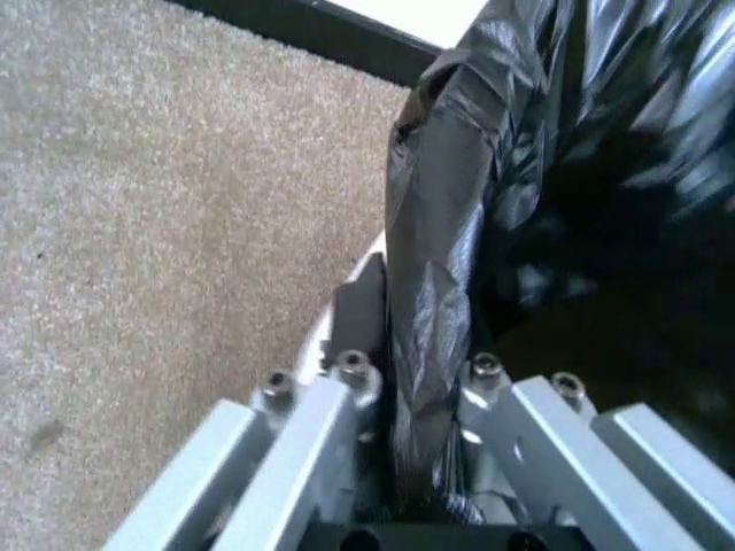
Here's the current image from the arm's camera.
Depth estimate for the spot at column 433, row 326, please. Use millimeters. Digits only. 96
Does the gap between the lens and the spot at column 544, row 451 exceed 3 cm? Yes
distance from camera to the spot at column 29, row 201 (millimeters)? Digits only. 285
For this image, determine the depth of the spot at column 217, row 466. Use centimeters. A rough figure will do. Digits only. 7
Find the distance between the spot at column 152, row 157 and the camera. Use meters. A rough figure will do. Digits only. 0.33
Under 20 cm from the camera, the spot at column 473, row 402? Yes
